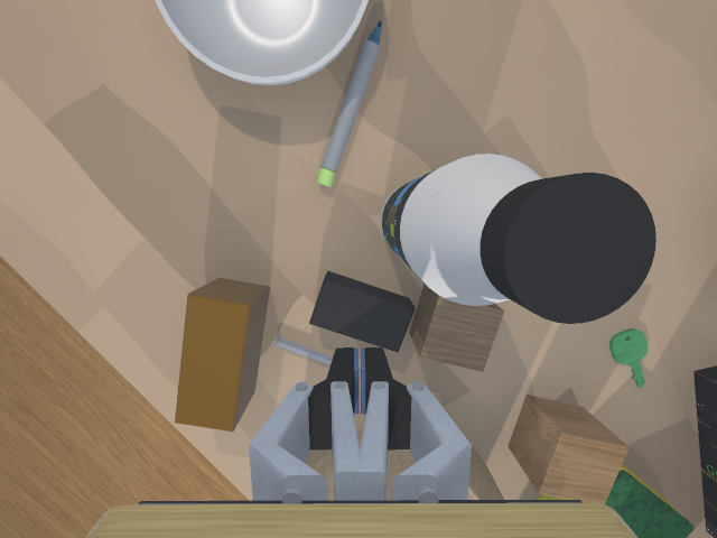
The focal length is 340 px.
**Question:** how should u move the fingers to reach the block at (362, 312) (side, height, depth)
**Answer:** right by 0.1 in / up by 0.6 in / forward by 1.8 in

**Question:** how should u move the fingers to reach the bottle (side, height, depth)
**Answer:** right by 1.3 in / up by 3.0 in / back by 3.7 in

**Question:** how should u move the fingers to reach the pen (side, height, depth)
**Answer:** left by 0.2 in / up by 5.6 in / forward by 2.5 in

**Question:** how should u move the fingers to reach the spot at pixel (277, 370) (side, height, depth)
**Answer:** left by 2.4 in / down by 1.5 in / forward by 2.8 in

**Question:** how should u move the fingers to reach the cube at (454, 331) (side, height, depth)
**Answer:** right by 2.3 in / up by 0.3 in / forward by 1.3 in

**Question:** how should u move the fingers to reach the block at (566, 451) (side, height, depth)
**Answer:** right by 5.2 in / down by 2.8 in / forward by 1.1 in

